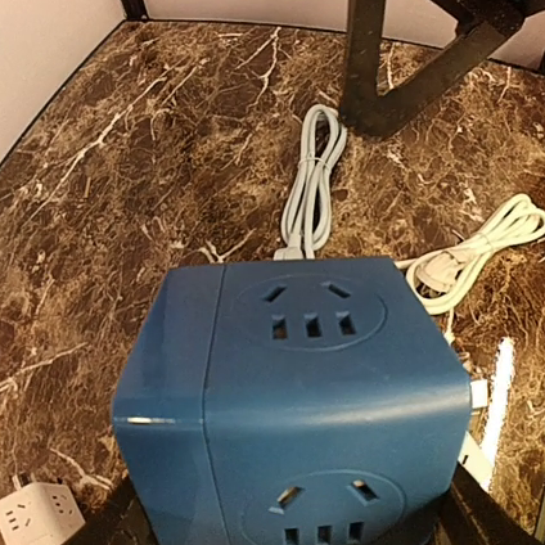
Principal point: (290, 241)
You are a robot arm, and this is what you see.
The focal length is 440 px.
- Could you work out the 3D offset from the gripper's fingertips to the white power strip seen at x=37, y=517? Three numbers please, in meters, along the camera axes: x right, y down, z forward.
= [-0.191, 0.151, 0.154]
